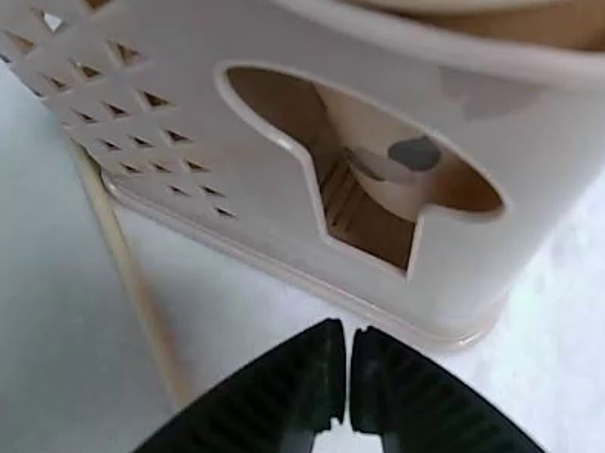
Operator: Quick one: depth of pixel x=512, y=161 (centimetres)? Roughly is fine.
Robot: 9 centimetres
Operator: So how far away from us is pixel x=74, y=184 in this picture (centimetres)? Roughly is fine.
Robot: 25 centimetres
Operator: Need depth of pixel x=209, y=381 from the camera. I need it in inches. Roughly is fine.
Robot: 9 inches
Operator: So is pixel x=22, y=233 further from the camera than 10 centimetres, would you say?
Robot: yes
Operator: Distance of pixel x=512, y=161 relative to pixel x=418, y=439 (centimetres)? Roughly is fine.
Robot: 4 centimetres
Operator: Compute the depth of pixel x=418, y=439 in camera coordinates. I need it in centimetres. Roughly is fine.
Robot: 10 centimetres
